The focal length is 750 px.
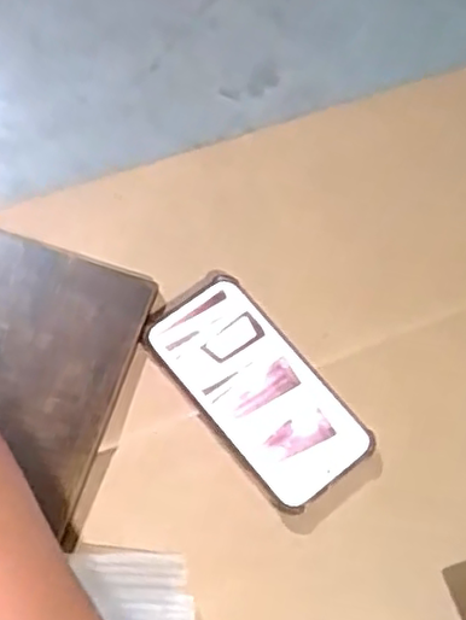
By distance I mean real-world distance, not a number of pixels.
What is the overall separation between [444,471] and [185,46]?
398 millimetres

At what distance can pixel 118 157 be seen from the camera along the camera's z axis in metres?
0.590

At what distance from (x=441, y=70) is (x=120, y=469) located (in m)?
0.430

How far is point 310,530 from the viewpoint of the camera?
1.532 ft

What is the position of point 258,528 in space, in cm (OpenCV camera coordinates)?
(1.7, 14.0, 46.8)

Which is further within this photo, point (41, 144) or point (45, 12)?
point (45, 12)

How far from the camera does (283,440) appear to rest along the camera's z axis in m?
0.480

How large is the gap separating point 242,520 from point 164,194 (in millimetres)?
247

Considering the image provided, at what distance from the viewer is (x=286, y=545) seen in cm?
46.4

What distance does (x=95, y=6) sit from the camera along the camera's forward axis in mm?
662

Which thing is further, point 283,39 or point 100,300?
point 283,39

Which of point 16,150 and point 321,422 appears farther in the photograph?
point 16,150

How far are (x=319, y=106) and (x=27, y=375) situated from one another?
1.071 feet

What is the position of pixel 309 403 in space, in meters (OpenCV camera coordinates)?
(0.051, 0.062, 0.489)

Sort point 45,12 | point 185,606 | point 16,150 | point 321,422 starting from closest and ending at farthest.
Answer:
1. point 185,606
2. point 321,422
3. point 16,150
4. point 45,12

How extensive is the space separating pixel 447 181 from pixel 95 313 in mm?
284

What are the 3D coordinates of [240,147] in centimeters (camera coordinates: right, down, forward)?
(0.6, -12.3, 59.0)

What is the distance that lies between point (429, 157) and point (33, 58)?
329mm

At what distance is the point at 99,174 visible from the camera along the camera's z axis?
581mm

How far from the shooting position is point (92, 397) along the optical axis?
0.485 m

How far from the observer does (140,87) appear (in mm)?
620

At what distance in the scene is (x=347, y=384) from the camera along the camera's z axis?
513 mm

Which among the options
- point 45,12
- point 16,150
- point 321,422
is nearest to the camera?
point 321,422
